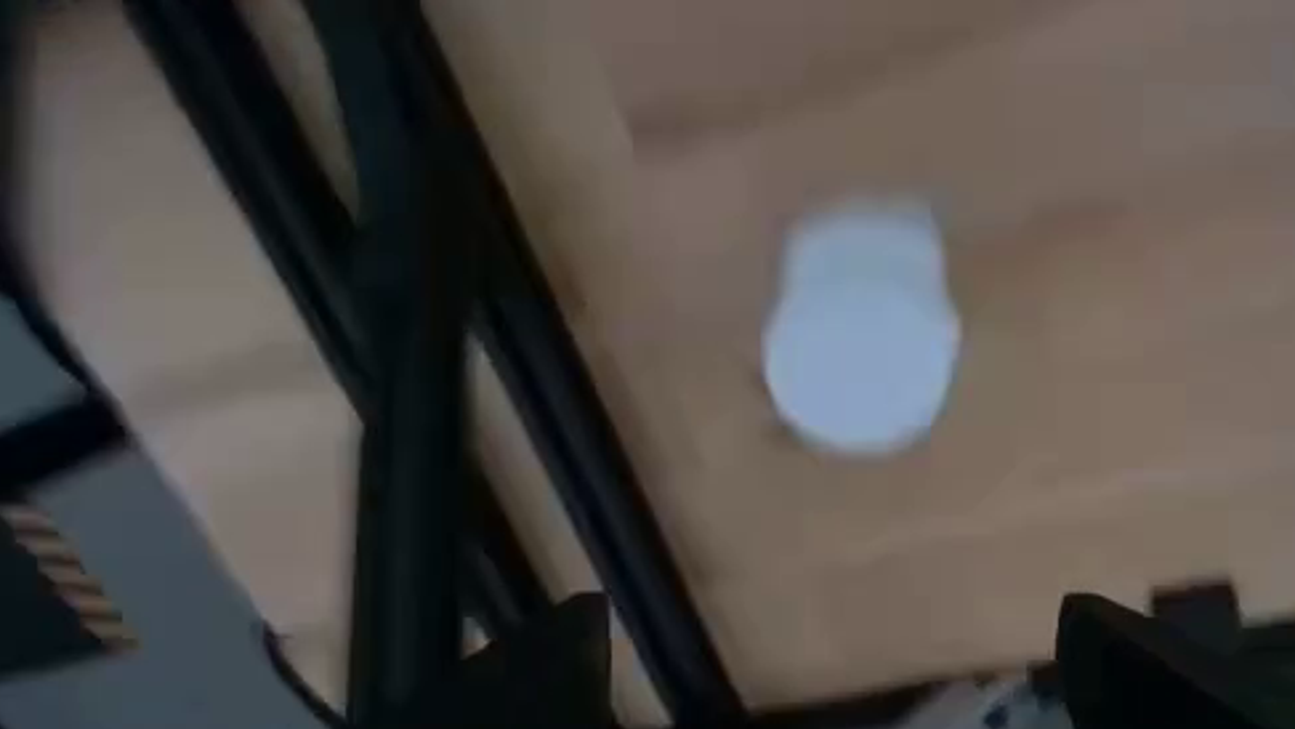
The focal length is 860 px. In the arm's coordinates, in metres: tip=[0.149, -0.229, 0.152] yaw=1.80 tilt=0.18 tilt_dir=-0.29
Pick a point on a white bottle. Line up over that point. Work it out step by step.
White bottle: pixel (862, 331)
Going straight down, the gripper lands at: (849, 387)
Offset right in the image ≈ 0.002 m
Offset up in the image ≈ 0.012 m
Image right, in the arm's axes = (cos(yaw), sin(yaw)) = (cos(1.80), sin(1.80)) = (-0.227, 0.974)
Image up, in the arm's axes = (-sin(yaw), cos(yaw)) = (-0.974, -0.227)
Move = offset right · image right + offset up · image up = 0.002 · (-0.227, 0.974) + 0.012 · (-0.974, -0.227) = (-0.012, -0.001) m
Target = tip + move = (0.149, -0.229) + (-0.012, -0.001) = (0.137, -0.230) m
Distance to move = √((-0.012)² + (-0.001)²) = 0.012 m
Lined up to begin with (within 0.02 m)? 0.012 < 0.02, so yes
